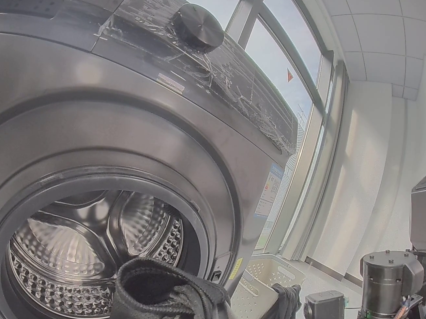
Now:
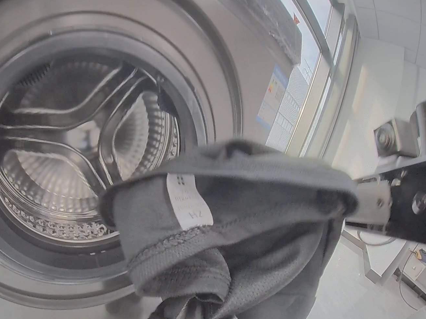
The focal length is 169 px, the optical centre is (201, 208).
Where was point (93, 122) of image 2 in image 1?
[103, 199]
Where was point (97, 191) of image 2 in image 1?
[103, 259]
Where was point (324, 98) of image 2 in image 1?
[319, 147]
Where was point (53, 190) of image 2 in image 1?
[64, 255]
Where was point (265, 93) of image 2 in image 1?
[262, 191]
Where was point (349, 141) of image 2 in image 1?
[345, 185]
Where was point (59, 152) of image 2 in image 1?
[69, 225]
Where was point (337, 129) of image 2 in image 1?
[332, 175]
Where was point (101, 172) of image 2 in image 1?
[108, 243]
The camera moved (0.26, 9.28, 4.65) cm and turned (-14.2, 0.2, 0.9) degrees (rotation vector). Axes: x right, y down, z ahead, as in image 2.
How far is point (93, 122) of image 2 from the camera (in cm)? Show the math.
In image 1: (103, 199)
Lens distortion: too large to triangulate
Estimated depth ≈ 34.5 cm
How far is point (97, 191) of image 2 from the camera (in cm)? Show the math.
In image 1: (103, 259)
Lens distortion: too large to triangulate
Estimated depth ≈ 45.9 cm
